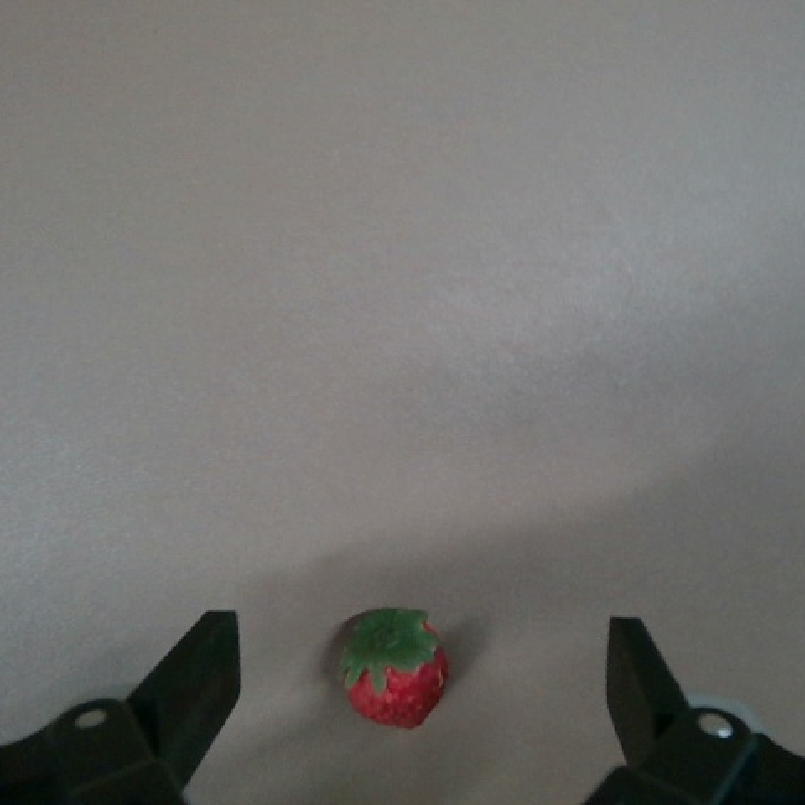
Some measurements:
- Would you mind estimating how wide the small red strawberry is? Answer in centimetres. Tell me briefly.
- 3.0 cm
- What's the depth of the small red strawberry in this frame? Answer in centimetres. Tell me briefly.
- Its depth is about 18.1 cm.
